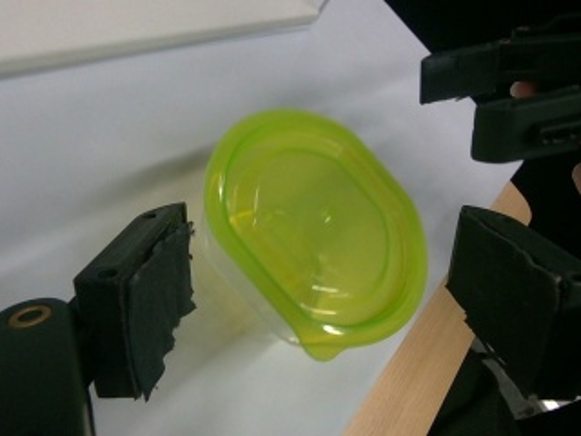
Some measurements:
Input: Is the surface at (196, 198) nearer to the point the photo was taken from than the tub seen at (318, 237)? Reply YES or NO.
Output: NO
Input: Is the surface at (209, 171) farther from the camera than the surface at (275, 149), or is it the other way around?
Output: the surface at (275, 149)
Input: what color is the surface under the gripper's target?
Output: White or pale grey
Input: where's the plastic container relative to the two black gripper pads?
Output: It's between the two black pads, on the pale surface.
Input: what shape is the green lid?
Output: Rounded oblong with a small tab
